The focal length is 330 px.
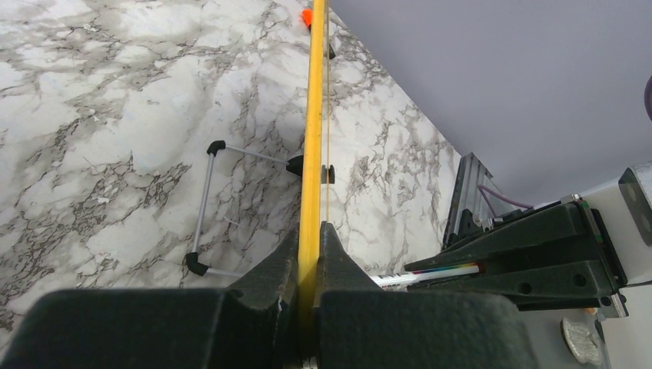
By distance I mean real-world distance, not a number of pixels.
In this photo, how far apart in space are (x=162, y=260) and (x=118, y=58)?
0.760 feet

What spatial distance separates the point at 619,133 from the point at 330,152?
2.073ft

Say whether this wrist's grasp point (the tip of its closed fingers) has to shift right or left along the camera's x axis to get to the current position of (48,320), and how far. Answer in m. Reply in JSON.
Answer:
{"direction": "left", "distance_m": 0.020}

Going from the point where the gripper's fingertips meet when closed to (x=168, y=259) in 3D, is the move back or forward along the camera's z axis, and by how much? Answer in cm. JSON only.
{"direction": "forward", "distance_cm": 15.5}

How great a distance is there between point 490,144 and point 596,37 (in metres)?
0.283

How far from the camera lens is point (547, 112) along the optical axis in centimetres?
71.9

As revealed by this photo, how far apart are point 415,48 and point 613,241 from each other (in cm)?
64.0

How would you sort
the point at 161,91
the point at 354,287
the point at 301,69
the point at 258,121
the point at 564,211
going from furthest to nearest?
1. the point at 301,69
2. the point at 258,121
3. the point at 161,91
4. the point at 564,211
5. the point at 354,287

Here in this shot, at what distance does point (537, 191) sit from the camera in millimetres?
836

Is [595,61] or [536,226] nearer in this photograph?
[536,226]

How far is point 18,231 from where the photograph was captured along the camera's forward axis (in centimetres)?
24.7

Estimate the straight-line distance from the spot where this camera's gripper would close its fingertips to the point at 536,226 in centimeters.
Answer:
16.5

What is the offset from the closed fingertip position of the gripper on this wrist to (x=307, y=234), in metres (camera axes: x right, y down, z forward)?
(0.000, -0.004, -0.042)

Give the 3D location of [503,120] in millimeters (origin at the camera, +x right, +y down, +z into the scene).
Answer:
(403, -157, 764)

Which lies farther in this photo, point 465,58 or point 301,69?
point 465,58

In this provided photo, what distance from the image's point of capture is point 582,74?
0.654 meters

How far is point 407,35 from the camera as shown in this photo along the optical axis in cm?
73.7

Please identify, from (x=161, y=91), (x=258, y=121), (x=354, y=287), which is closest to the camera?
(x=354, y=287)

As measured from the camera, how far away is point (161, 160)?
1.119 feet

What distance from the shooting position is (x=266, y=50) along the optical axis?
1.734 ft

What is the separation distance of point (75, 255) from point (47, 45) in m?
0.213

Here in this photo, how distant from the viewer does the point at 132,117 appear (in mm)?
342

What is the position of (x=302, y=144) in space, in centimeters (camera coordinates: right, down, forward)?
(-3.9, -6.4, 48.4)

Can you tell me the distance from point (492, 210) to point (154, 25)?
29.32 inches

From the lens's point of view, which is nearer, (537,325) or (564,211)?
(564,211)

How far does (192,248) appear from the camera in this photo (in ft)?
1.053

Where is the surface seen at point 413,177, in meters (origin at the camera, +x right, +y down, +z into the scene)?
(0.160, -0.021, 0.637)
